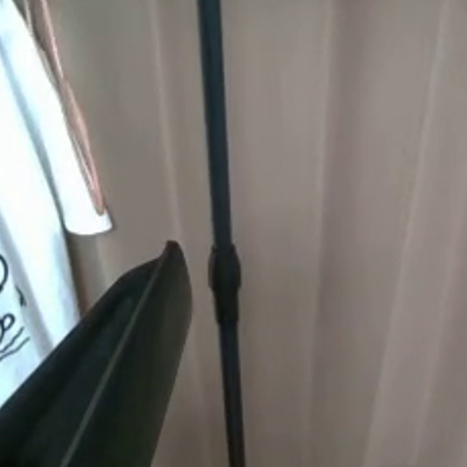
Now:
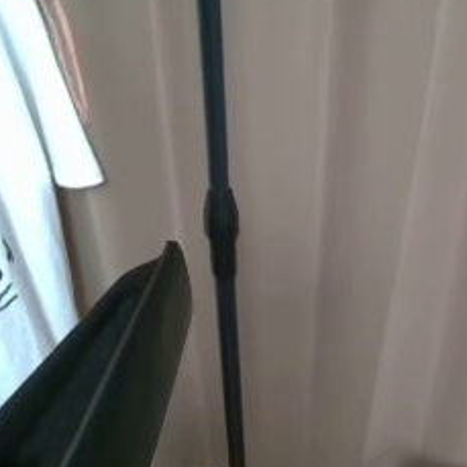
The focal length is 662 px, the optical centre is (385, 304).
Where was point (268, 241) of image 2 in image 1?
[268, 281]
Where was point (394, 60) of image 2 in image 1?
[388, 115]
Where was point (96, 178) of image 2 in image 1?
[106, 225]
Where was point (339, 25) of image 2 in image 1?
[336, 83]
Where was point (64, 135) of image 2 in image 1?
[74, 185]
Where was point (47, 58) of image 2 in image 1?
[59, 115]
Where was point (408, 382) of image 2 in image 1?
[404, 410]
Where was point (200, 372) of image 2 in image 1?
[203, 400]
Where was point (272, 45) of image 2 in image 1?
[272, 102]
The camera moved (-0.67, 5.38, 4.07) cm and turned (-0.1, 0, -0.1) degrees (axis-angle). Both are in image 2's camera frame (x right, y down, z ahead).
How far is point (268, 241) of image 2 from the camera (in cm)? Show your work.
Same point in image 1: (268, 281)
Lens distortion: small
With the camera's turn undone = (268, 281) rotated by (0.1, 0, 0.1) degrees = (268, 280)
Disparity in y = 280 - 241 = 39 px
Pixels from centre = 280 - 304 = -24 px
Depth = (focal length · move down - pixels from centre · move ahead) / disparity = (662 · 5.38 - (-24) · 4.07) / 39 = (3561.56 - (-97.68)) / 39 = 3659.24 / 39 = 93.8 cm
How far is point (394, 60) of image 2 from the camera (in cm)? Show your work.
Same point in image 1: (388, 115)
Lens distortion: small
With the camera's turn undone = (388, 115) rotated by (0.1, 0, 0.1) degrees = (388, 114)
Disparity in y = 114 - 60 = 54 px
Pixels from centre = 114 - 304 = -190 px
Depth = (focal length · move down - pixels from centre · move ahead) / disparity = (662 · 5.38 - (-190) · 4.07) / 54 = (3561.56 - (-773.3)) / 54 = 4334.86 / 54 = 80.3 cm
